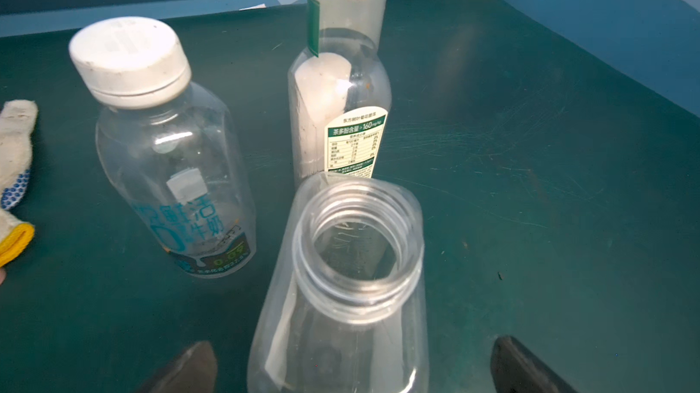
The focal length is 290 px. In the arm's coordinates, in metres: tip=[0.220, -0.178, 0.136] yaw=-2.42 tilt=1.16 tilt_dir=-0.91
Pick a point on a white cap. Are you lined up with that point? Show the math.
White cap: at (127, 56)
Spot straight below the gripper: (330, 389)
Gap right in the image ≈ -0.093 m
Gap up in the image ≈ 0.086 m
Image right, in the arm's axes = (cos(yaw), sin(yaw)) = (cos(-2.42), sin(-2.42)) = (-0.751, -0.661)
Image up, in the arm's axes = (-sin(yaw), cos(yaw)) = (0.661, -0.751)
Move = gap right * image right + gap up * image up = -0.093 * (-0.751, -0.661) + 0.086 * (0.661, -0.751) = (0.127, -0.003) m
Goal = tip + move = (0.220, -0.178) + (0.127, -0.003) = (0.347, -0.181) m
Length of the move = sqrt(0.127^2 + (-0.003)^2) = 0.127 m
Lined up (within 0.02 m)? 0.127 >= 0.02, so no
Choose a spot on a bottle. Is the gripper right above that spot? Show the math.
Bottle: at (165, 133)
Spot straight below the gripper: (330, 389)
Gap right in the image ≈ -0.086 m
Gap up in the image ≈ 0.077 m
Image right, in the arm's axes = (cos(yaw), sin(yaw)) = (cos(-2.42), sin(-2.42)) = (-0.751, -0.661)
Image up, in the arm's axes = (-sin(yaw), cos(yaw)) = (0.661, -0.751)
Move = gap right * image right + gap up * image up = -0.086 * (-0.751, -0.661) + 0.077 * (0.661, -0.751) = (0.115, -0.001) m
Goal = tip + move = (0.220, -0.178) + (0.115, -0.001) = (0.335, -0.179) m
Length of the move = sqrt(0.115^2 + (-0.001)^2) = 0.115 m
Lined up (within 0.02 m)? 0.115 >= 0.02, so no
